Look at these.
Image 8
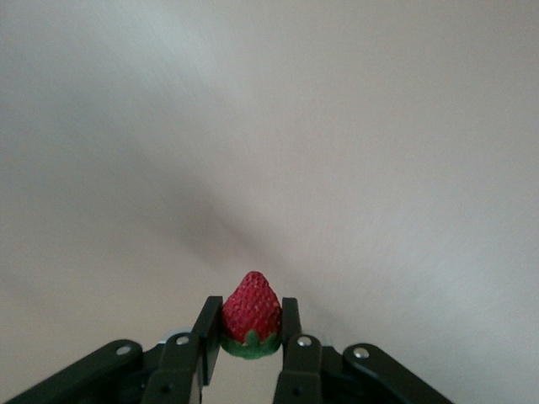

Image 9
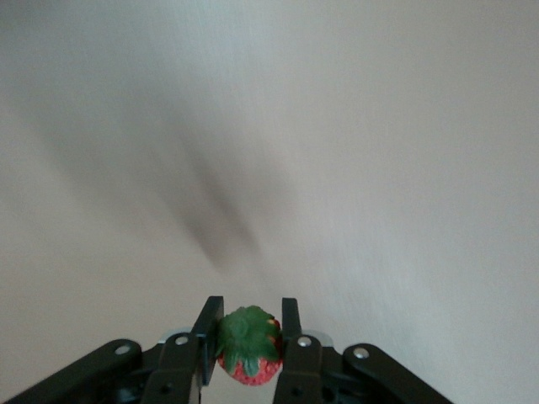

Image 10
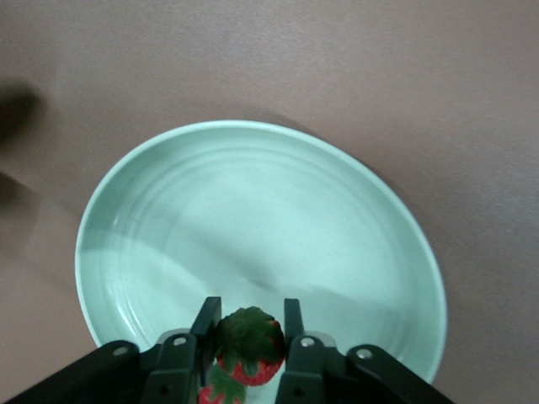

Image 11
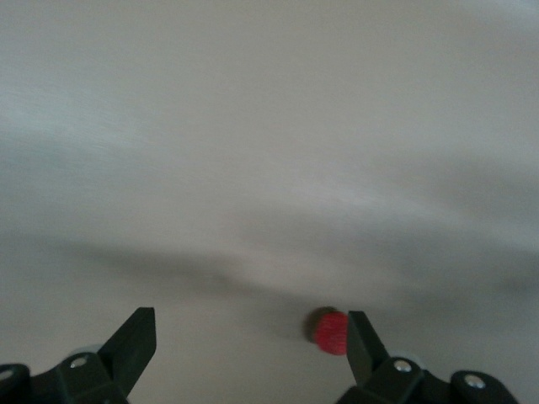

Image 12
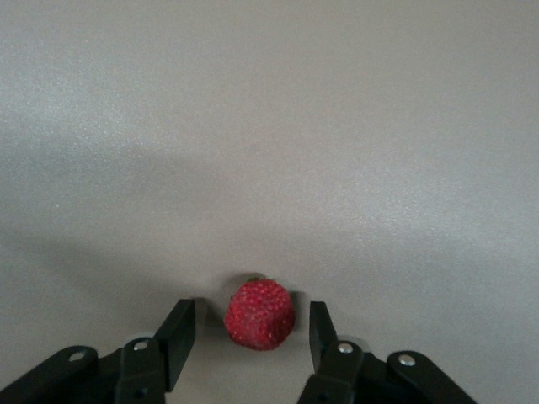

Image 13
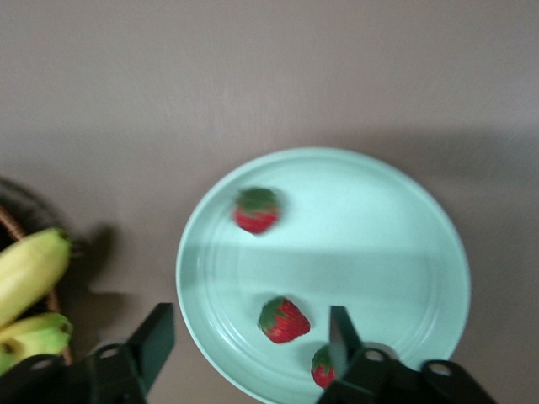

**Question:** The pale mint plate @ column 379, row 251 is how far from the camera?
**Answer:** about 0.23 m

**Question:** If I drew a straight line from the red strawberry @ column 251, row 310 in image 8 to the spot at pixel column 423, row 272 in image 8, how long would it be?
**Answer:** about 0.15 m

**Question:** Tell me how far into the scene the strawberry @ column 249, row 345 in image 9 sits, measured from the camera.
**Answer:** about 0.13 m

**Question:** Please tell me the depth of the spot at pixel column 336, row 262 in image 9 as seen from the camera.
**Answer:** about 0.22 m

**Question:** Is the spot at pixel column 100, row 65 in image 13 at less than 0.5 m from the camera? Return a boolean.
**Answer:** true

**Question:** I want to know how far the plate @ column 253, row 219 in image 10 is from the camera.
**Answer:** about 0.18 m

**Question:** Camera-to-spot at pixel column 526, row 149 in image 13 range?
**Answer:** about 0.20 m

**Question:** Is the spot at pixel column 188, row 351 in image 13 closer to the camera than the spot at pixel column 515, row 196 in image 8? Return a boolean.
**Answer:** false

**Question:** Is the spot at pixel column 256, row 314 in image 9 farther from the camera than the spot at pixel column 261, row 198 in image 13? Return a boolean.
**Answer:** false

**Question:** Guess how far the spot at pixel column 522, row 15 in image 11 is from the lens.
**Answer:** about 0.26 m

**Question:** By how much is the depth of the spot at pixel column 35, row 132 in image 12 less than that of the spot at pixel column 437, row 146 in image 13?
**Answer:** 0.07 m

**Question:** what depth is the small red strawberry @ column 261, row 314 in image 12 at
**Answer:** about 0.14 m

